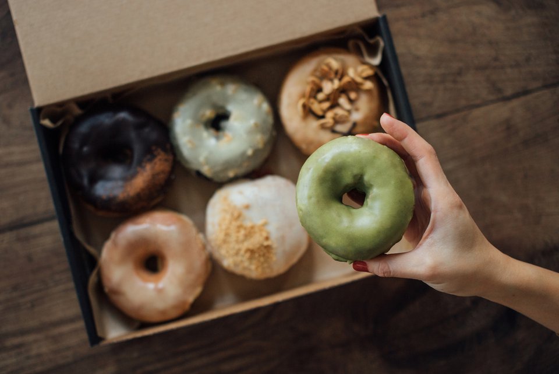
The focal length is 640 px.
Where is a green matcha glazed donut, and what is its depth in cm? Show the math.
Location: (365, 178)
Edge pixels: (342, 137), (367, 259)
Span in the image = sqrt((367 - 342)^2 + (259 - 137)^2) = 125 px
Real span ≈ 8.5 cm
Depth = focal length * real span / span in the image = 640 * 8.5 / 125 = 43.5 cm
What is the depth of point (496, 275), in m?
0.477
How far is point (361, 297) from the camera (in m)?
0.616
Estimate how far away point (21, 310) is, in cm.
61.2
